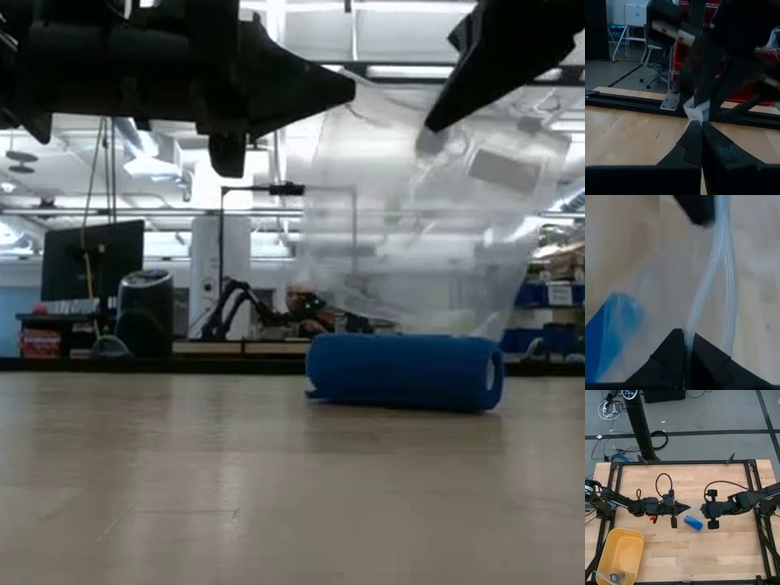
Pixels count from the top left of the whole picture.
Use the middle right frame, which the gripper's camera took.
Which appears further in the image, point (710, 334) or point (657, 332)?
point (710, 334)

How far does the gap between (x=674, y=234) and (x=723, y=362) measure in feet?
1.020

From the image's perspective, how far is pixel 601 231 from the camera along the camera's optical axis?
0.311 m

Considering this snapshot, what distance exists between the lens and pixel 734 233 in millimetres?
413

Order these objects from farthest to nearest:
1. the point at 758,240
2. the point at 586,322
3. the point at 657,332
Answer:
the point at 758,240, the point at 657,332, the point at 586,322

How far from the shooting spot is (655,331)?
0.949 feet

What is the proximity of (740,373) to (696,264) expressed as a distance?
0.297 metres

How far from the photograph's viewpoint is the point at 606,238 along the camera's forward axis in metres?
0.309

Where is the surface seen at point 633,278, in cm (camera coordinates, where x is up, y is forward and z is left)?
(1.9, 30.4, 6.8)

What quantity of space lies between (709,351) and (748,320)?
29.1 centimetres

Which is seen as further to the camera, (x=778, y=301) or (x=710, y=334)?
(x=778, y=301)

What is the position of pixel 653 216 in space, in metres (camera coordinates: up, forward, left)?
(0.121, 0.357, 0.046)

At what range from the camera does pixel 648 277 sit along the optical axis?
31.4 centimetres

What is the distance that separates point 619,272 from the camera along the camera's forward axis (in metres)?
0.299

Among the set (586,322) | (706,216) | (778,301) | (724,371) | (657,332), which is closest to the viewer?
(724,371)

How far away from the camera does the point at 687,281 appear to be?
33.7cm

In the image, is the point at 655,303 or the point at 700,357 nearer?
the point at 700,357

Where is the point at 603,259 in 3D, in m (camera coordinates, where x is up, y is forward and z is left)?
(0.044, 0.296, 0.107)

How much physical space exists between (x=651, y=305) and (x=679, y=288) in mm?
52

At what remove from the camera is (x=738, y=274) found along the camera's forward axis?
0.380 metres

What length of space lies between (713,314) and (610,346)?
15.7 cm

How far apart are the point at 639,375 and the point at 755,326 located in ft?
1.052

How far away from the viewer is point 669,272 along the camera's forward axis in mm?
331
